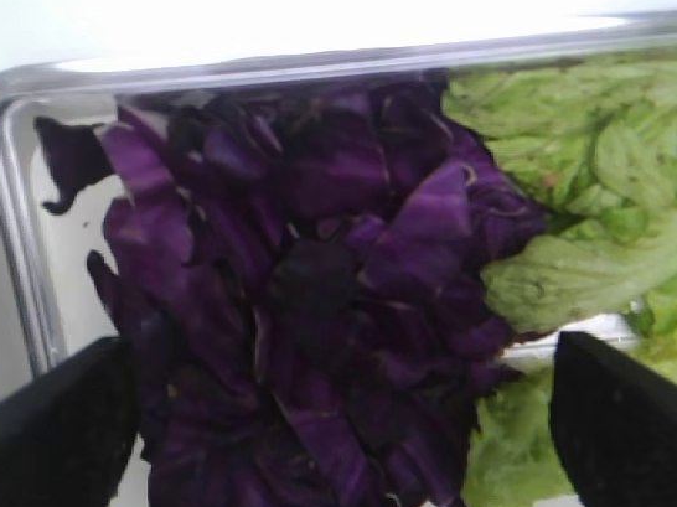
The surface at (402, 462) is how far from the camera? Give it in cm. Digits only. 16.8
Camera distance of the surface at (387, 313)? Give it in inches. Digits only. 5.9
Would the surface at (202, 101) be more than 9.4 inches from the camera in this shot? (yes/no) no
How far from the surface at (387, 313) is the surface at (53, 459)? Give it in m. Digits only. 0.085
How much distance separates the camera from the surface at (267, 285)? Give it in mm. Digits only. 147
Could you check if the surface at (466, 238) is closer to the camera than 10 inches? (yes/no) yes
